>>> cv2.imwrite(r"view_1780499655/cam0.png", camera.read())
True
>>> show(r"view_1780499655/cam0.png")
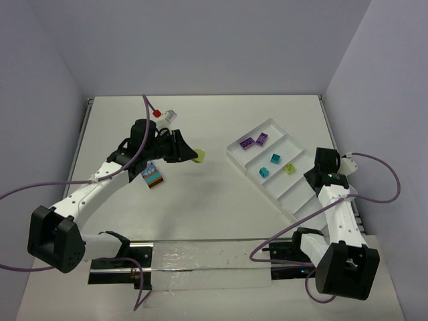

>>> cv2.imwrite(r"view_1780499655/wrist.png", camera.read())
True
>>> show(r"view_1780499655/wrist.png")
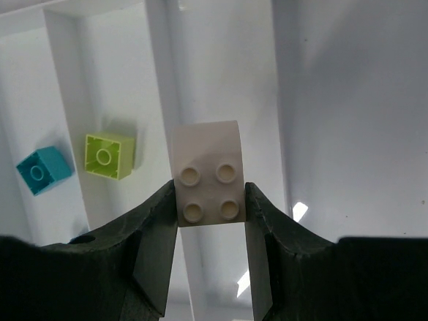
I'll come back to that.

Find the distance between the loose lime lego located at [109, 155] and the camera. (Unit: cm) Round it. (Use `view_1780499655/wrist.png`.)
23
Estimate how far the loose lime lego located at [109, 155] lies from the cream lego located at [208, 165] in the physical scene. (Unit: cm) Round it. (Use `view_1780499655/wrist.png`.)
12
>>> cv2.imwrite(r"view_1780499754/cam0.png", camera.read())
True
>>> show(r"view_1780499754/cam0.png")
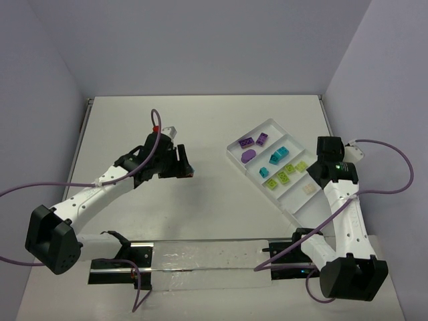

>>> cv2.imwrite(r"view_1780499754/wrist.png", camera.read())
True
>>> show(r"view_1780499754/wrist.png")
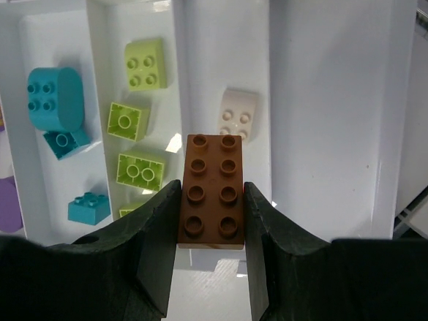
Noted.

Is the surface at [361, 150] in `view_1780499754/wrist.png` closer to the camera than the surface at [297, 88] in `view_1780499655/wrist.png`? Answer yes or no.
no
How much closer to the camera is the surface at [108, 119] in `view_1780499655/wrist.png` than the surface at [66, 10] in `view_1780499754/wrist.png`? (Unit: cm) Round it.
4
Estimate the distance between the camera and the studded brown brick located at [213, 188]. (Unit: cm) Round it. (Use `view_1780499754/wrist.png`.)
15
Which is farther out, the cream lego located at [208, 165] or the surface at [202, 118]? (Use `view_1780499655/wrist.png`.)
surface at [202, 118]
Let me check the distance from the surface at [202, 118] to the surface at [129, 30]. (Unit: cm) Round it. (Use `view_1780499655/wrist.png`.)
9
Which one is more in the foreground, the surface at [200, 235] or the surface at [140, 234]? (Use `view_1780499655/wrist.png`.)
surface at [140, 234]
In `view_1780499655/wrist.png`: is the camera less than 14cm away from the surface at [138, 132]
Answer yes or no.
no
